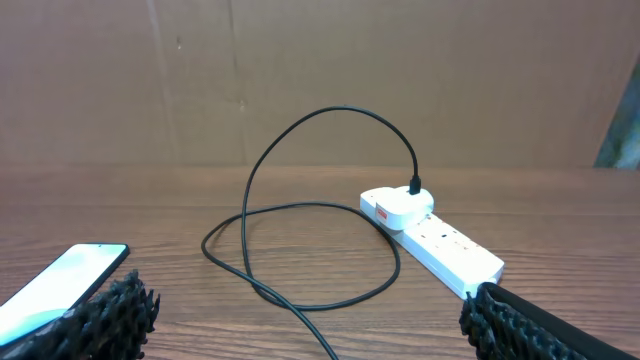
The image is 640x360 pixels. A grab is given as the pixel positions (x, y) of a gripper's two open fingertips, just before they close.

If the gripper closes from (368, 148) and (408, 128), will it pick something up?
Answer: No

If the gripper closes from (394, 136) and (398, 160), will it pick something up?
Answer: Yes

